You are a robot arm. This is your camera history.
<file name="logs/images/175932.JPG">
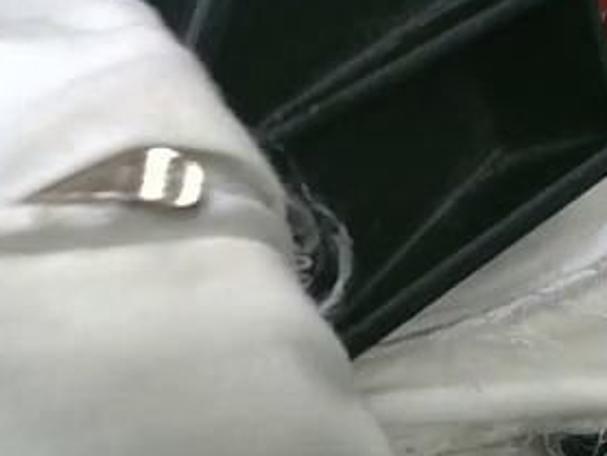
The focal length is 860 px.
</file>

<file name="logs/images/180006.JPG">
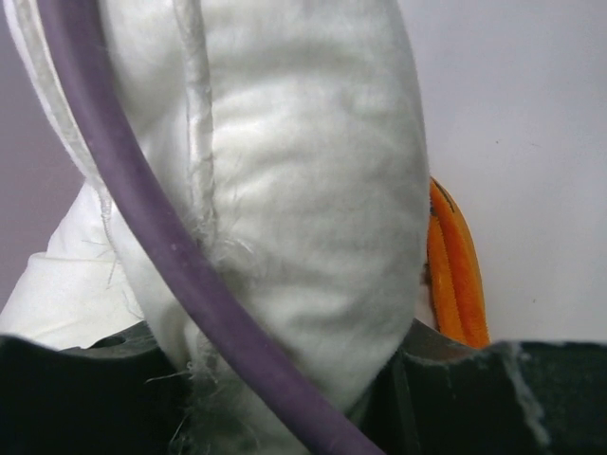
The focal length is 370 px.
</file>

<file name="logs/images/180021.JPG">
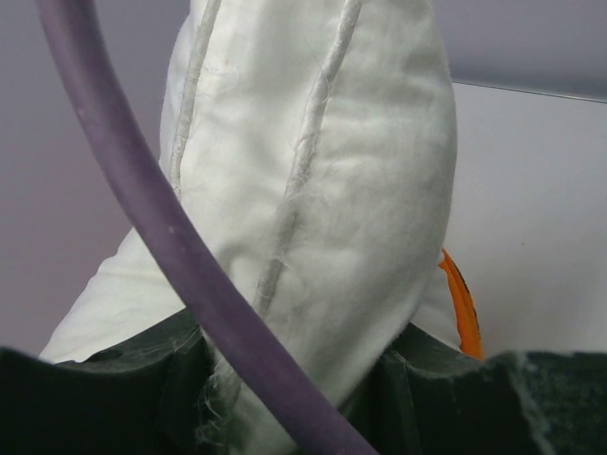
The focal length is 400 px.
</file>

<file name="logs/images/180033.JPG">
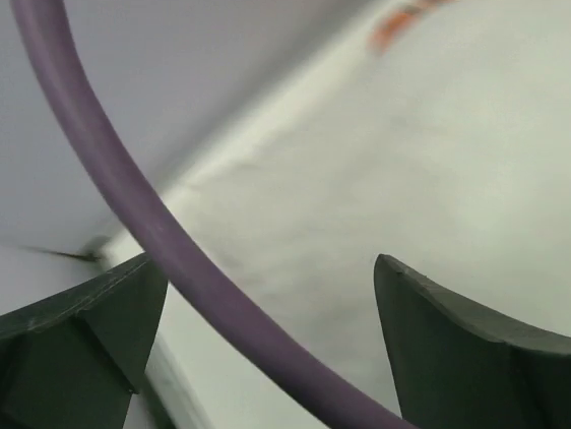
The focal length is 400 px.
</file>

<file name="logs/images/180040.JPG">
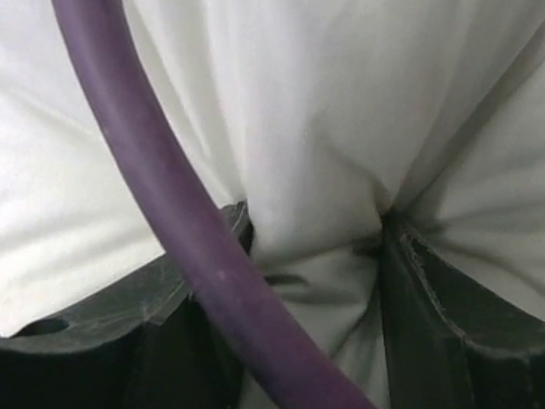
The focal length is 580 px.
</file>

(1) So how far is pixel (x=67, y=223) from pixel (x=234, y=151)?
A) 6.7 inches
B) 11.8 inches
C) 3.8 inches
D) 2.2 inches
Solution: D
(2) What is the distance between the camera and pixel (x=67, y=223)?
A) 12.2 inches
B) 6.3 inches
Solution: B
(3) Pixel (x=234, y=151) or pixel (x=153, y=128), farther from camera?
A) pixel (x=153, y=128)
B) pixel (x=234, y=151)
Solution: B
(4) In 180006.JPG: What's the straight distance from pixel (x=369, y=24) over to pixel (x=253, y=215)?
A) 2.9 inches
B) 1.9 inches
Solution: B
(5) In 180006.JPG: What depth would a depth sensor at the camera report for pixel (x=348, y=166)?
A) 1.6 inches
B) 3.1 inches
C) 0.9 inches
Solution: B
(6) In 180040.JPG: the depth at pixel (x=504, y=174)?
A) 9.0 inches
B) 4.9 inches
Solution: B
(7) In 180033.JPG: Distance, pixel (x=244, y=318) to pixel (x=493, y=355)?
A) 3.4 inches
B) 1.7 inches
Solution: B
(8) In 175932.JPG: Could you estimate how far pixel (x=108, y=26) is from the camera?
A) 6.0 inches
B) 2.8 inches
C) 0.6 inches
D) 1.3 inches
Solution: B
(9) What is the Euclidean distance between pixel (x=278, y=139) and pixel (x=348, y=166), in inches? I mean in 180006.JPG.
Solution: 0.6 inches
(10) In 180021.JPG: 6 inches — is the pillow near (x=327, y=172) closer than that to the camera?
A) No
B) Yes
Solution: B
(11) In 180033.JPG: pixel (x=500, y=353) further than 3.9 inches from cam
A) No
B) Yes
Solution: A
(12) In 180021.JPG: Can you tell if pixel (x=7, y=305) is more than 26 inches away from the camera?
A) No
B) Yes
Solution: A
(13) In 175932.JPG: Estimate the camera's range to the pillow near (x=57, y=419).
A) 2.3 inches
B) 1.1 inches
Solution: A
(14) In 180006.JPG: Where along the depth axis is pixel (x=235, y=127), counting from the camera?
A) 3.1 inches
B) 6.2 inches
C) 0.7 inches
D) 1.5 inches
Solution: A
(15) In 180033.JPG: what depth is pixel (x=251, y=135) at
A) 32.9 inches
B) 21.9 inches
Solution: B
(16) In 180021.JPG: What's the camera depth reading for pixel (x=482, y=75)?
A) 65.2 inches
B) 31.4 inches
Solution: B
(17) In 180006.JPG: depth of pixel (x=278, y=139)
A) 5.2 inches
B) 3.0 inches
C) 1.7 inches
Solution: B
